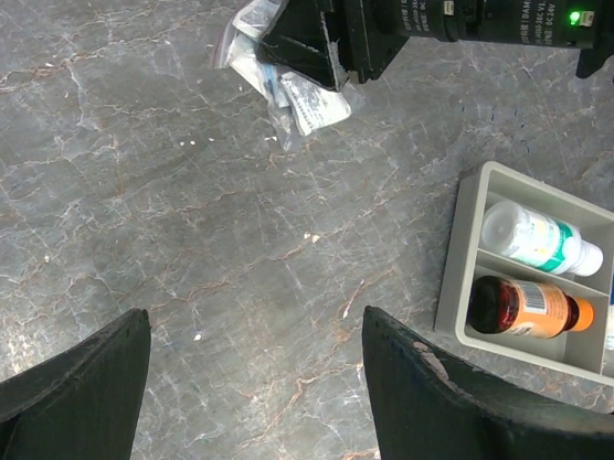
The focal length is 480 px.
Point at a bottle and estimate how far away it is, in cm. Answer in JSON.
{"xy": [517, 307], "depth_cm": 34.8}
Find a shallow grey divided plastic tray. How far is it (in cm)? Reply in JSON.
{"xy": [570, 353], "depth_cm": 41.1}
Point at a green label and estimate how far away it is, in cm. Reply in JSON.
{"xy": [557, 259], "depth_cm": 37.0}
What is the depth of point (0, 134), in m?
0.291
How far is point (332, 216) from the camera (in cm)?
35.8
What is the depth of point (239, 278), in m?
0.331
